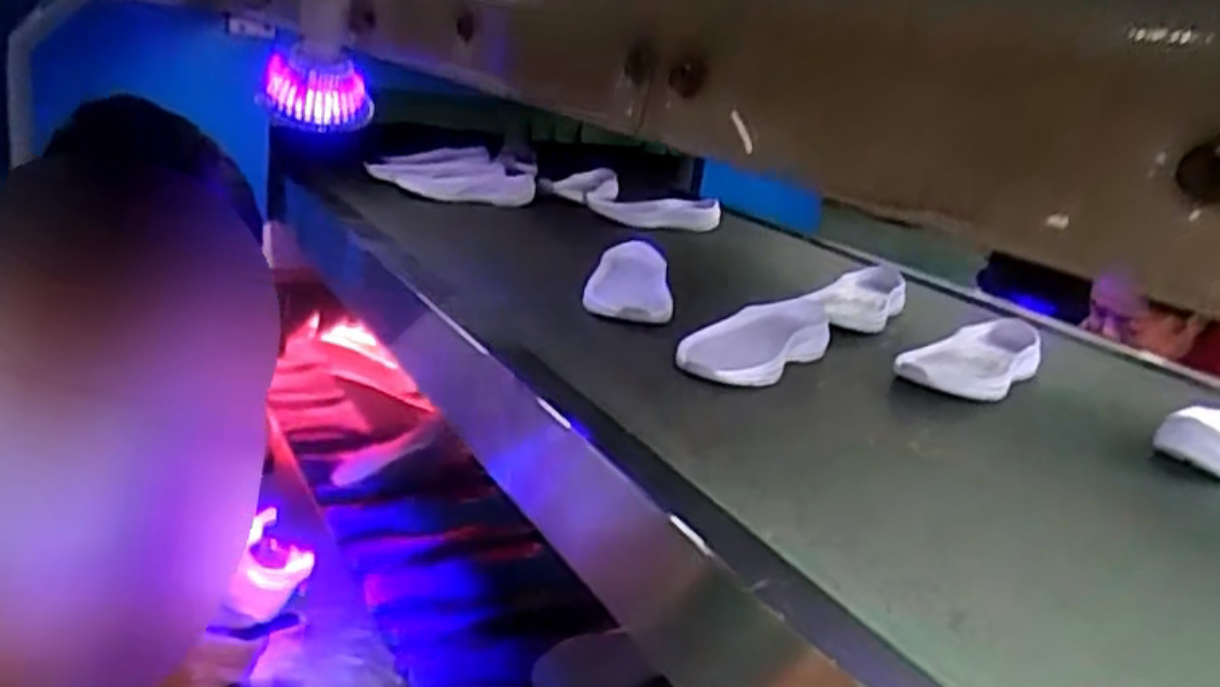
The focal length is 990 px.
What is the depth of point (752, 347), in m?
0.909
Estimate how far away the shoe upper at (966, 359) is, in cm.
97.4
